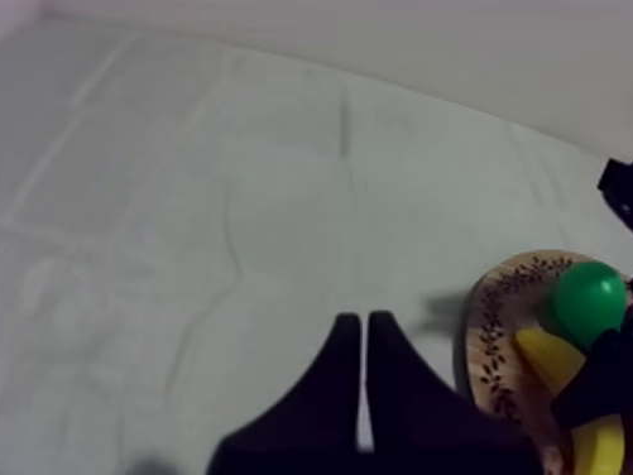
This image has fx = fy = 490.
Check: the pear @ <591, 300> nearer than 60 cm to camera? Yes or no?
yes

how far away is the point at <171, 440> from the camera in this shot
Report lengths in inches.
10.5 in

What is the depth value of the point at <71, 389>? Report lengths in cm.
27.4 cm

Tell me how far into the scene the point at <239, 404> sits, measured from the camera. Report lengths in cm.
29.4 cm

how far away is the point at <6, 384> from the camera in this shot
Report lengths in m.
0.262 m

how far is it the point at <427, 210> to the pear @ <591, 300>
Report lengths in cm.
18.6 cm

